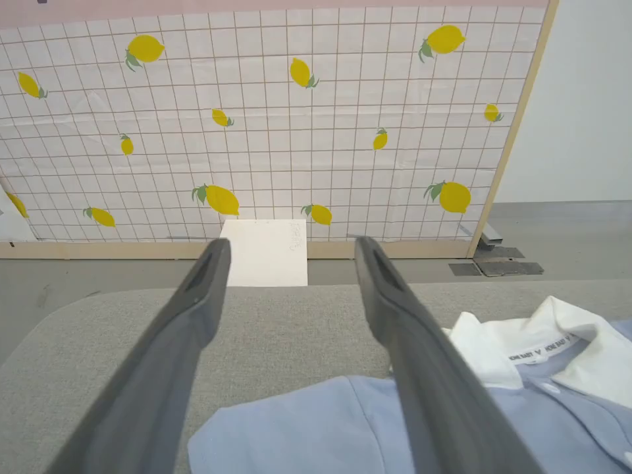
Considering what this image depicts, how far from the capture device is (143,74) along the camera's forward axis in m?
0.610

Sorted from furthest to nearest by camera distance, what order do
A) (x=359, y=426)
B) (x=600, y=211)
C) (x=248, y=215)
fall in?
(x=600, y=211), (x=248, y=215), (x=359, y=426)

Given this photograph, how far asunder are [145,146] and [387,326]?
78.1cm

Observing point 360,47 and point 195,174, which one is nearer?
point 360,47

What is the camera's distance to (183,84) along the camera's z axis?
0.629 m

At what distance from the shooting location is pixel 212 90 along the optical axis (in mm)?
643

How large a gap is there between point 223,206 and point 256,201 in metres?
0.089

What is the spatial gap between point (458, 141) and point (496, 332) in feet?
1.840

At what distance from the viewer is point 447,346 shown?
0.070 m

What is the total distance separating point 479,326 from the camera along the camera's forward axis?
0.877 ft

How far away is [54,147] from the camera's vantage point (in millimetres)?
681

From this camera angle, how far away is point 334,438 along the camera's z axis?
0.228 m

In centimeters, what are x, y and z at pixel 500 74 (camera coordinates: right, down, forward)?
(37.4, -33.4, 67.3)

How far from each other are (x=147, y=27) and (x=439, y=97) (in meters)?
0.607

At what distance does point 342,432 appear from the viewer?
0.761 feet

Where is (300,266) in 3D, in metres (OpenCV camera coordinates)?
(-0.035, 0.064, 0.705)

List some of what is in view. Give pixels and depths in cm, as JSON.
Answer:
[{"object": "sleeve", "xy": [320, 421], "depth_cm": 23.7}, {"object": "white sheet", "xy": [264, 253], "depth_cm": 73.4}]

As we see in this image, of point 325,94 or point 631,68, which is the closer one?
point 325,94
